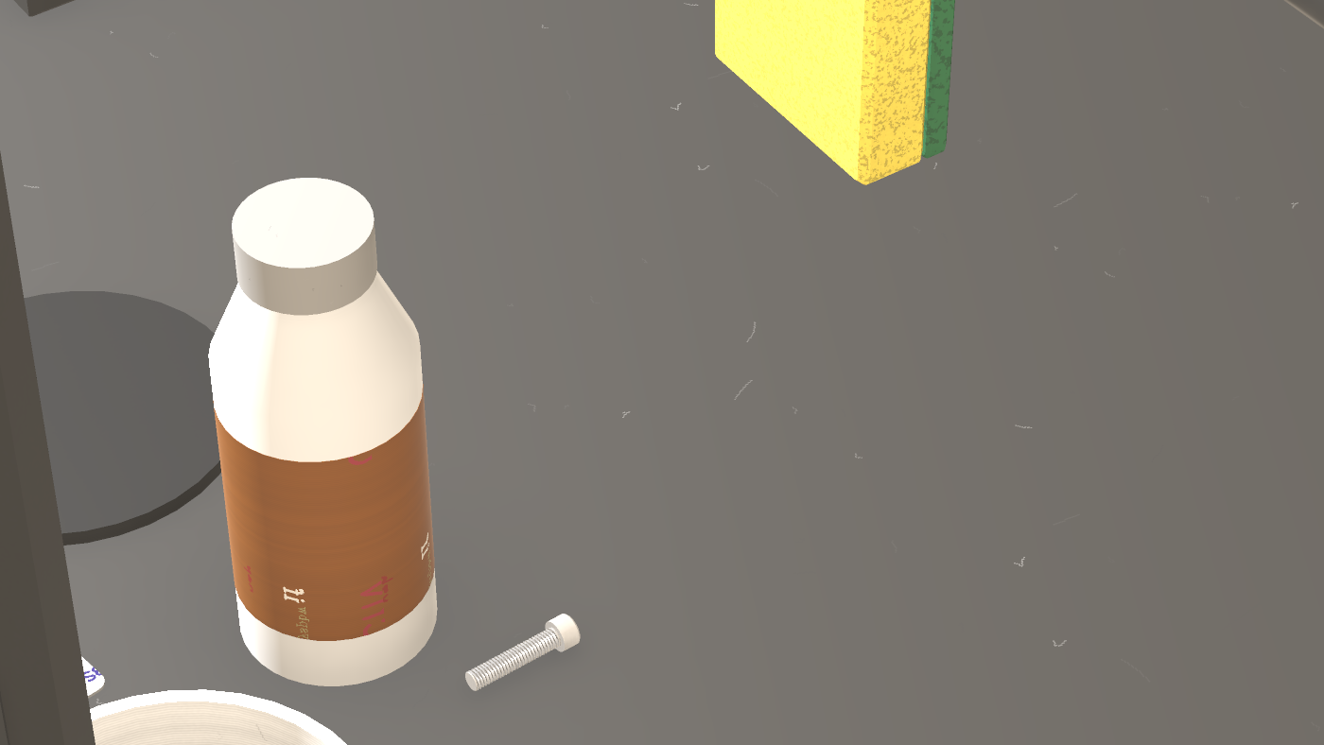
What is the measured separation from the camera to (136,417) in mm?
888

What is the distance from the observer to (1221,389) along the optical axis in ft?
2.952

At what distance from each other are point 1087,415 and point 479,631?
164 millimetres

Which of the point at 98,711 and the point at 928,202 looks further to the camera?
the point at 928,202

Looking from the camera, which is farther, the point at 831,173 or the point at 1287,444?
the point at 831,173

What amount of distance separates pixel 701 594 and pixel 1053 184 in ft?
0.586

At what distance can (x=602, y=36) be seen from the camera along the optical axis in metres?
1.010

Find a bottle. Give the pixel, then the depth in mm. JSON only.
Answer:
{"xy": [322, 441], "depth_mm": 775}

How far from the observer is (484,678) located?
82.1 centimetres

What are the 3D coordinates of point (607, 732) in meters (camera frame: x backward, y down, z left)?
(-0.815, 0.081, 0.012)

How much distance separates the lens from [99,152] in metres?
0.972

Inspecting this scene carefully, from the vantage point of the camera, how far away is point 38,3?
1013 millimetres

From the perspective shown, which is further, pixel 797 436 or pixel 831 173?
pixel 831 173

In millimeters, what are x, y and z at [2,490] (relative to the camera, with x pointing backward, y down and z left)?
(-480, 16, 88)

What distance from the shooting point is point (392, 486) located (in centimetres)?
79.3

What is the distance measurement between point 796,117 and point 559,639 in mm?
132

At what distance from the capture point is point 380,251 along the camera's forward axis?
3.087 ft

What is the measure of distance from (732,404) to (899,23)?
137mm
